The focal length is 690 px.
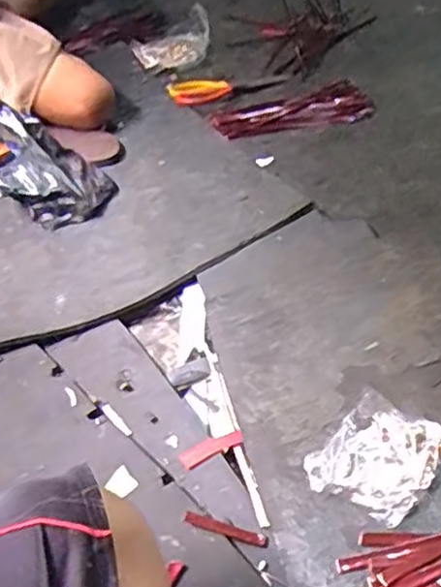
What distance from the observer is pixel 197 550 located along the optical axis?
0.637 meters

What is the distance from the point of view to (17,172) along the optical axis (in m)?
1.099

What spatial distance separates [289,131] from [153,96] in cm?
31.6

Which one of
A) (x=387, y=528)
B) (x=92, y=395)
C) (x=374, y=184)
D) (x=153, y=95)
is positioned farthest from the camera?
(x=153, y=95)

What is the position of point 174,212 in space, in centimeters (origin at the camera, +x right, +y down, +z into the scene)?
(-6.7, -12.1, 108.3)

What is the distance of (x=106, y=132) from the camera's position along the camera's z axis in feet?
4.139

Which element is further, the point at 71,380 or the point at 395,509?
the point at 71,380

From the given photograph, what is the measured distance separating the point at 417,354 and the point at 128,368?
0.346m

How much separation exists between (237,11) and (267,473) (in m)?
1.172

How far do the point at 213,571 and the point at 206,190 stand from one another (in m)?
0.636

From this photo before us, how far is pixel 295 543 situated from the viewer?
0.633 metres

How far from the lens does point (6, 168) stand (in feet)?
3.668

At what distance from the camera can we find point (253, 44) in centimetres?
142.3

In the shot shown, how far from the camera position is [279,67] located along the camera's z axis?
4.439 ft

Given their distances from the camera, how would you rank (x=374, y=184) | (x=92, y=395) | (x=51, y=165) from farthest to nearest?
(x=51, y=165) > (x=374, y=184) > (x=92, y=395)

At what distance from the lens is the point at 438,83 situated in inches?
48.87

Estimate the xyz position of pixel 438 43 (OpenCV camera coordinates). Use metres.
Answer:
(0.427, -0.485, 1.364)

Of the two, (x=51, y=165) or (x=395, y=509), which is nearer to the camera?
(x=395, y=509)

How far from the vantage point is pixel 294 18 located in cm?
143.1

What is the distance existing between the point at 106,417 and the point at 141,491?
12.2cm

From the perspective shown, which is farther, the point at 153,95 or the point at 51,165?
the point at 153,95

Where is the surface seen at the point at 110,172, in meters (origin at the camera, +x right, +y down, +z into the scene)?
(-0.181, -0.197, 1.198)

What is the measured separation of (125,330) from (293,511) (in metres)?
0.358
